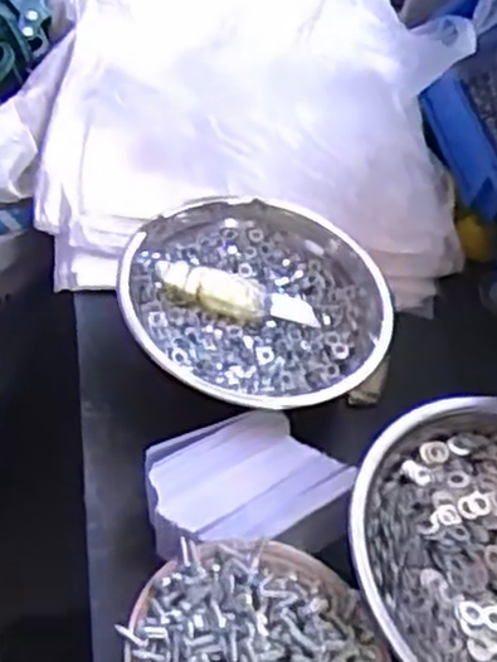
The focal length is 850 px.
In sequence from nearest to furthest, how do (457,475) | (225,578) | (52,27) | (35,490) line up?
(225,578) < (457,475) < (52,27) < (35,490)

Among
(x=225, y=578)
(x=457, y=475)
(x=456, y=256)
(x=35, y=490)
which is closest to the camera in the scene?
(x=225, y=578)

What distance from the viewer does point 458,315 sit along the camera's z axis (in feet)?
2.118

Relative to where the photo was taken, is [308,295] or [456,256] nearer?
[308,295]

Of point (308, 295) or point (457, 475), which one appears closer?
point (457, 475)

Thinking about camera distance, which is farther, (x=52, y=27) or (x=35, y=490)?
(x=35, y=490)

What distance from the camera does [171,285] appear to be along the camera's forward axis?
1.781 feet

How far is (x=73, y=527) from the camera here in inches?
32.53

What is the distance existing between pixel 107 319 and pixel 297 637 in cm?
26.1

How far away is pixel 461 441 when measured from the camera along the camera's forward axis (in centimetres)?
49.2

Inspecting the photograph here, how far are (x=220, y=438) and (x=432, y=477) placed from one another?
0.373 ft

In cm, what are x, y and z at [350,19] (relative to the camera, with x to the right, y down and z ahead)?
(6.4, -20.0, 56.0)

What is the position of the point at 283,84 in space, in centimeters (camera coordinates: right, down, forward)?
(2.4, -17.9, 62.5)

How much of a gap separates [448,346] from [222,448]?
0.701 ft

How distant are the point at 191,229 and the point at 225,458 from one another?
0.174m

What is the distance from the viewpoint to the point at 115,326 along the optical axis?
0.581 metres

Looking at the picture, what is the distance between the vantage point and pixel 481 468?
0.484 meters

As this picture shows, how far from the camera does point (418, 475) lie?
0.475 metres

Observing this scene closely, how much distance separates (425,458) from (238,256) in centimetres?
19.0

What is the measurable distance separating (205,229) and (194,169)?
0.251 feet

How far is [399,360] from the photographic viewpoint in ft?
2.054

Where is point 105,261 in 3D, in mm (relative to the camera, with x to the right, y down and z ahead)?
(-103, -50, 601)

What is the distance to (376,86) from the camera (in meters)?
0.614
